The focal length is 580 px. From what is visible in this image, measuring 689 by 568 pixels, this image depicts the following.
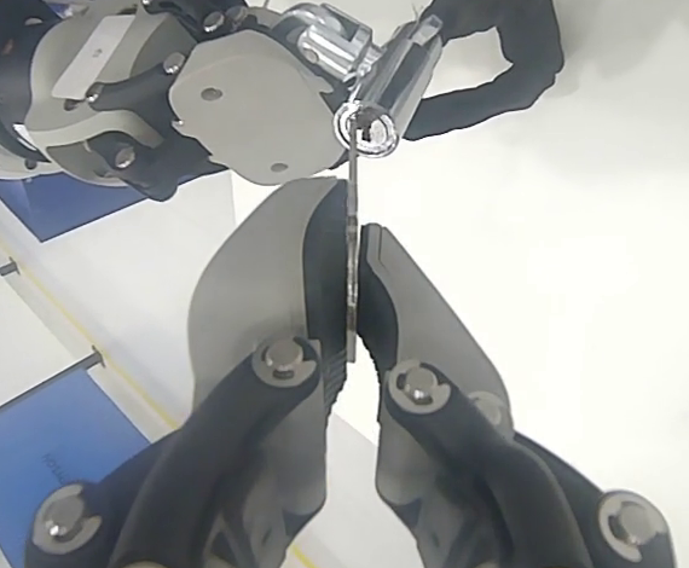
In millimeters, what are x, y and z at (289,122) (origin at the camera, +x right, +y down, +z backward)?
(-17, -50, -175)

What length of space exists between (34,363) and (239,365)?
4563mm

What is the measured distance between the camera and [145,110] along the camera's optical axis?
0.18 m

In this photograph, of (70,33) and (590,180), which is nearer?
(70,33)

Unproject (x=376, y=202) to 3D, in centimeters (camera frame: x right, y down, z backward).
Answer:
(3.1, -7.8, -54.6)

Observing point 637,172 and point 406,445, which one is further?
point 637,172

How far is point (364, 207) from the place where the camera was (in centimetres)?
56.0

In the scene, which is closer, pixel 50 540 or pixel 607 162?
pixel 50 540

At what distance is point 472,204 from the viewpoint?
18.39 inches

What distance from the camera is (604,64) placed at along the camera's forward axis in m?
0.34

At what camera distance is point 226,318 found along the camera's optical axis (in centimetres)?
10.1

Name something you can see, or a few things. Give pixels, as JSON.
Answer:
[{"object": "key", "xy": [353, 202]}]

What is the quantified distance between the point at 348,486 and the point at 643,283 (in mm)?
2101

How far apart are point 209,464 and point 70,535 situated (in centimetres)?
1.8

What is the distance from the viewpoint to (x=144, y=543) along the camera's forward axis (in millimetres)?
67

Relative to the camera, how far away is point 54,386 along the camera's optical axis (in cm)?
393.5

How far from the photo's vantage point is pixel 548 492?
0.246 feet
